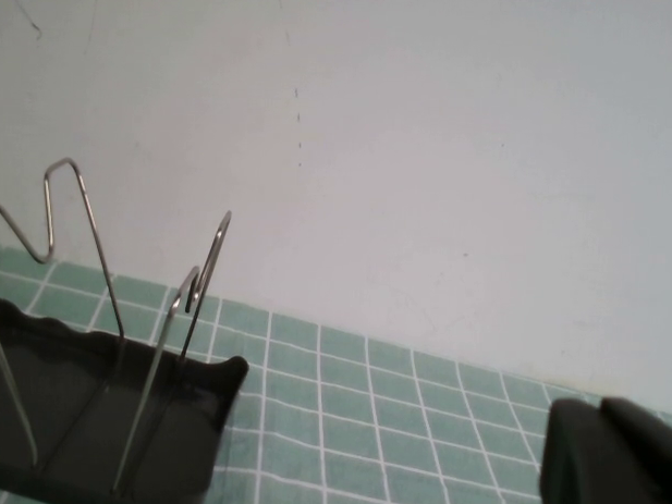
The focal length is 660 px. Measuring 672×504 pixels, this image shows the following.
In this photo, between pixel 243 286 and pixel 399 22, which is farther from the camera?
pixel 243 286

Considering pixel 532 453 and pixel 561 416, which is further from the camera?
pixel 532 453

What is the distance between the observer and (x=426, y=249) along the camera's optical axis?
2.065ft

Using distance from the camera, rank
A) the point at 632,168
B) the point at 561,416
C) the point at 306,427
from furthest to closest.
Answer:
1. the point at 632,168
2. the point at 306,427
3. the point at 561,416

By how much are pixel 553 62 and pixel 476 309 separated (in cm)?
24.4

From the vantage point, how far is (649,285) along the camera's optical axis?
662mm

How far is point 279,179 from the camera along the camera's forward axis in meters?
0.59

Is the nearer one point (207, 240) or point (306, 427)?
point (306, 427)

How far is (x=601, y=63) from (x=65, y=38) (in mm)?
432

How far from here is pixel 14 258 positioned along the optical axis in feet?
1.89

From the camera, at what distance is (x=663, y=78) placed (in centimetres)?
56.5

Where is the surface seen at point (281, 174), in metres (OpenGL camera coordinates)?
(-0.048, 0.069, -0.586)

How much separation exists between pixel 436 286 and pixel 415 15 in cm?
25.4

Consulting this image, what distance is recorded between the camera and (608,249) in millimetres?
640

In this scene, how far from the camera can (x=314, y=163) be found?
58.3 cm

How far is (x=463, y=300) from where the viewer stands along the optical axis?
65.9 centimetres

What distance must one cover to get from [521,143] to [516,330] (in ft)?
0.66

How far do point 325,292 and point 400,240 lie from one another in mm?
90

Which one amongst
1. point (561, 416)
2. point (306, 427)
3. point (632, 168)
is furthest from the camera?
point (632, 168)

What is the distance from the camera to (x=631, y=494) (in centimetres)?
8.4

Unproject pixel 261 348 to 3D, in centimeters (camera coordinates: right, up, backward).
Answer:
(-6.6, -8.7, -58.7)

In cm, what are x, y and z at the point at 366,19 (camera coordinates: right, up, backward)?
(2.4, 18.4, -52.9)

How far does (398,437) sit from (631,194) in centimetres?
30.9
